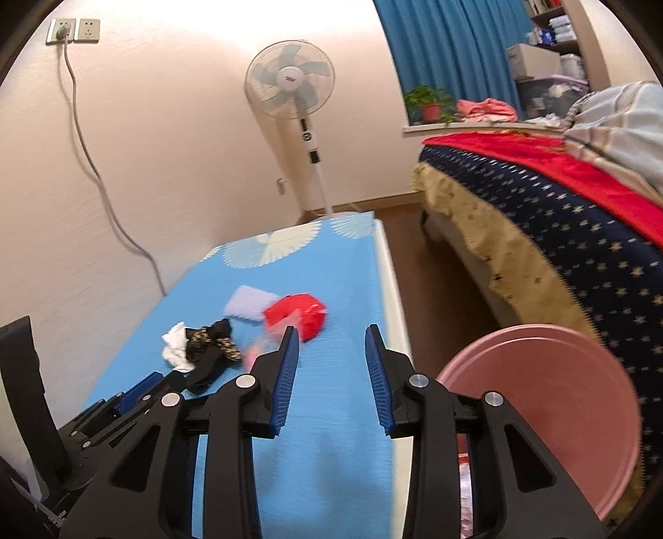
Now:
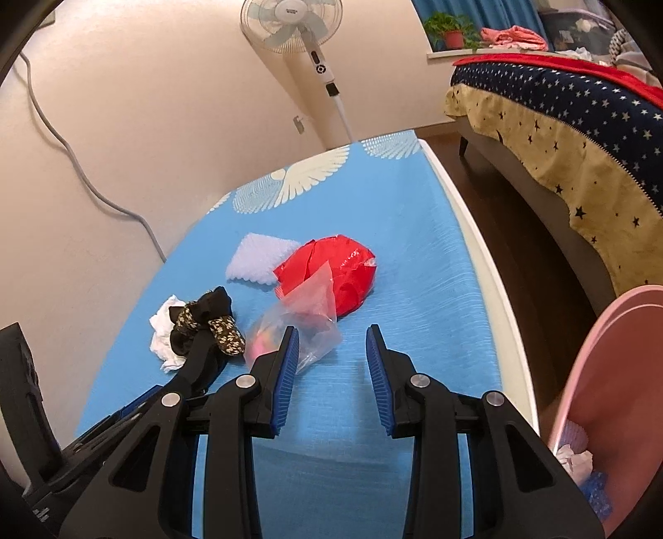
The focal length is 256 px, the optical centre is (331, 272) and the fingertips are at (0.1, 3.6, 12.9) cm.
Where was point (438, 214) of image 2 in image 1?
[370, 284]
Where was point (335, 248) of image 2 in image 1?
[303, 301]
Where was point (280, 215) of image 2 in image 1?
[264, 274]
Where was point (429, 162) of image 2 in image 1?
[375, 244]
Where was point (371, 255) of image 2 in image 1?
[325, 307]
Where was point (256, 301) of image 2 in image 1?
[247, 331]
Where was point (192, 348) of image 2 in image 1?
[203, 357]
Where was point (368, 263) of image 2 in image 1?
[322, 311]
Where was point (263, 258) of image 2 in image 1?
[254, 303]
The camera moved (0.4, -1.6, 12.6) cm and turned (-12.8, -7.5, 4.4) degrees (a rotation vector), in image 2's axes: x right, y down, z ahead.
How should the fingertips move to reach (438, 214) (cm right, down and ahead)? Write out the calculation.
Match in image 1: (370, 284)
Lens distortion: too large to triangulate
Estimated depth ≈ 20.4 cm
Right of the camera ≈ 9.3 cm
Down from the camera ≈ -5.0 cm
Offset = (right, down, depth) - fingertips = (9.3, -5.0, 20.4) - (0.1, 3.6, 12.9) = (9.2, -8.6, 7.5) cm
Is that point where the fingertips would close? no
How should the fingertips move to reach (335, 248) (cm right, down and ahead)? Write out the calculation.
Match in image 1: (303, 301)
Lens distortion: small
Corrected for the turn = (303, 301) rotated by (12.8, 7.5, -4.4) degrees = (337, 244)
Shift in y = 244 - 248 = -4 px, too small to triangulate
Estimated depth ≈ 19.7 cm
Right of the camera = (x - centre x) × depth / focal length = (335 - 331) × 19.7 / 256 = 0.3 cm
Down from the camera = (y - centre y) × depth / focal length = (248 - 272) × 19.7 / 256 = -1.8 cm
Offset = (right, down, depth) - fingertips = (0.3, -1.8, 19.7) - (0.1, 3.6, 12.9) = (0.2, -5.4, 6.8) cm
Is that point where the fingertips would close? no
